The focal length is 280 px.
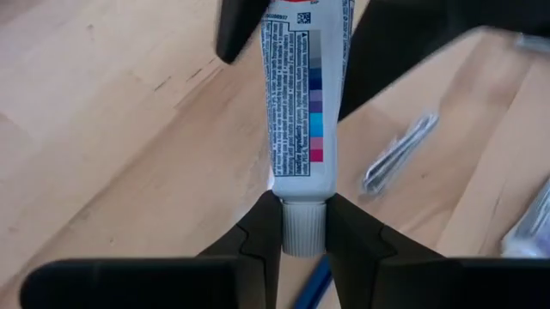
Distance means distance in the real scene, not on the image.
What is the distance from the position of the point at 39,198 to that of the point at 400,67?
0.190 metres

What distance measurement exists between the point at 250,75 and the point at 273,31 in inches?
3.64

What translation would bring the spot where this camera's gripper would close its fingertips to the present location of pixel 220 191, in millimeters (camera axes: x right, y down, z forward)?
(-44, 2, 58)

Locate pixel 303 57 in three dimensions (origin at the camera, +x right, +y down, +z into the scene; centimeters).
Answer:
(0.9, -3.4, 9.4)

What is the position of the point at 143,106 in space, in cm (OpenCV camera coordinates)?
(-8.2, -3.2, 17.1)

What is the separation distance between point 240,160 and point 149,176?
0.054 meters

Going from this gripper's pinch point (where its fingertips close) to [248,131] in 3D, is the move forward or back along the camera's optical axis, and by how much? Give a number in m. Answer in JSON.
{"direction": "forward", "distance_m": 0.069}

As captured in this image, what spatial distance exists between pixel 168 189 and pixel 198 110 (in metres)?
0.052

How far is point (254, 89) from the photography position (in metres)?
0.186

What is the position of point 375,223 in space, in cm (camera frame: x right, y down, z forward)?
(2.7, 1.8, 7.6)

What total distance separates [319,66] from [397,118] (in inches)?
5.08

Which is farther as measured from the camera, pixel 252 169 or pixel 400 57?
pixel 252 169

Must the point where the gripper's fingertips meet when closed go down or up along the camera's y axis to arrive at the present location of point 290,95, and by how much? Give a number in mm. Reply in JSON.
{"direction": "up", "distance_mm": 40}

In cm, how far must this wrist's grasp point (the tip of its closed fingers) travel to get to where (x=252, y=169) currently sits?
7.0

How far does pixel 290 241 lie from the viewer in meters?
0.093

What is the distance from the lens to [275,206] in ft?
0.294

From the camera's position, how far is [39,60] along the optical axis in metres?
0.166

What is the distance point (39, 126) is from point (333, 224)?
6.85 inches

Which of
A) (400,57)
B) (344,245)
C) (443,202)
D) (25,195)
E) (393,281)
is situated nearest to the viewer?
(393,281)

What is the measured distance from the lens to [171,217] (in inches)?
6.30

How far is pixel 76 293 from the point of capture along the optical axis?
0.036m

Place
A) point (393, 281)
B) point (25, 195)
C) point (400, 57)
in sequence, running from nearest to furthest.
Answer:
point (393, 281) < point (400, 57) < point (25, 195)

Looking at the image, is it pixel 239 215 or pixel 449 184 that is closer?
pixel 239 215

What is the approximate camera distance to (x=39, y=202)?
5.90 inches

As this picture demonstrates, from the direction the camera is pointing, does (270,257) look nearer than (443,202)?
Yes

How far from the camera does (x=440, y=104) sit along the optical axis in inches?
8.26

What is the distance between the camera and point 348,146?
0.620 ft
